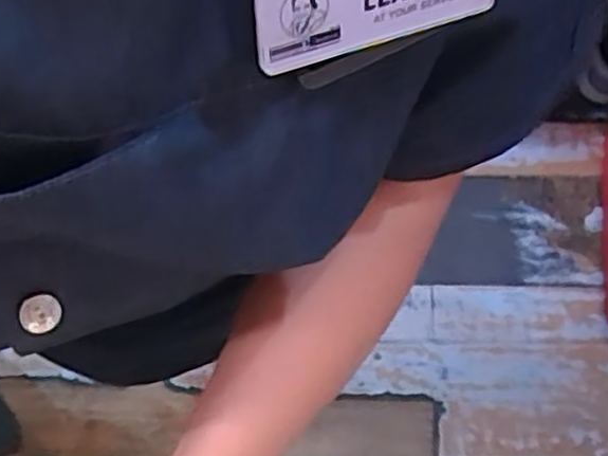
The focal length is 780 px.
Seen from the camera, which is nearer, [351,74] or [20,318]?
[351,74]

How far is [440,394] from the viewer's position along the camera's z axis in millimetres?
1325

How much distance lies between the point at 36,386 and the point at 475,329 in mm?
790

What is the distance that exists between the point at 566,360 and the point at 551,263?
0.17 meters

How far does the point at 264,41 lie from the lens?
221 mm

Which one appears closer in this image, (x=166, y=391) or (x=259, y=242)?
(x=259, y=242)

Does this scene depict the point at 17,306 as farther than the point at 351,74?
Yes

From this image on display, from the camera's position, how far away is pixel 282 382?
36.5 centimetres

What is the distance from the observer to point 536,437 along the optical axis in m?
1.31

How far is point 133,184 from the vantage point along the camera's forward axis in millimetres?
234

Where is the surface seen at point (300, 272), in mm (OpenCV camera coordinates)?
(-2, 21, 366)

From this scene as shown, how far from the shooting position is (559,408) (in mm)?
1319

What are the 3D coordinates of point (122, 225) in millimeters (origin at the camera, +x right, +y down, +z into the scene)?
(-58, -1, 245)

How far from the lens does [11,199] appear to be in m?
0.22

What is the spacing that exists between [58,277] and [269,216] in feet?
0.37

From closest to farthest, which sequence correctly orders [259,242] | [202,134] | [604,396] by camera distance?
[202,134] < [259,242] < [604,396]

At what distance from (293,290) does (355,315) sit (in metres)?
0.03

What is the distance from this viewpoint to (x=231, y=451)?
354 millimetres

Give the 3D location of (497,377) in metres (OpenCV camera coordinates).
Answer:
(0.328, 0.256, 1.346)

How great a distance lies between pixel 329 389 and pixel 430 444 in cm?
100.1

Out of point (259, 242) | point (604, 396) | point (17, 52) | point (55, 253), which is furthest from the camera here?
point (604, 396)

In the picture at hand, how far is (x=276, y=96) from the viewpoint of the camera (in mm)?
240

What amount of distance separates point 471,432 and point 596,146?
1.760ft
